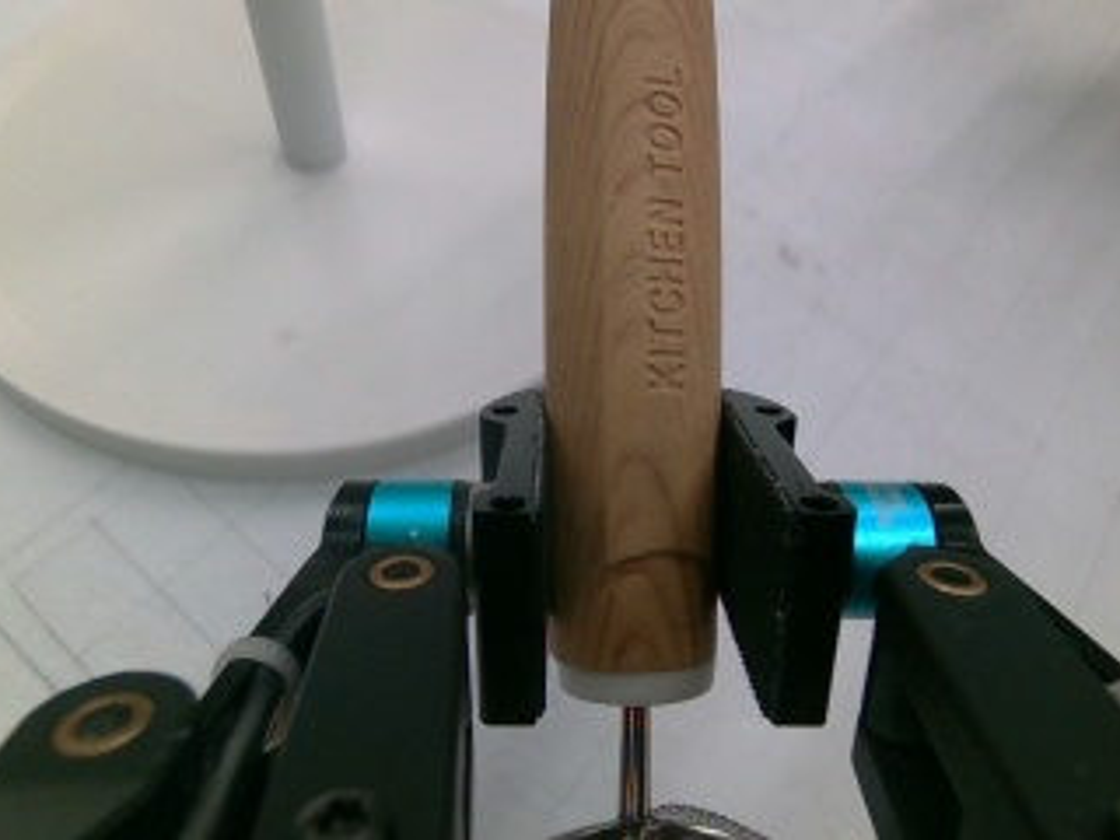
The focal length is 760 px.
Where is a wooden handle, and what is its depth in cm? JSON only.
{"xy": [631, 82], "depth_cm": 8.5}
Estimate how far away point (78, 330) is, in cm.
18.9
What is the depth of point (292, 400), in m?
0.185
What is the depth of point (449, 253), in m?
0.215
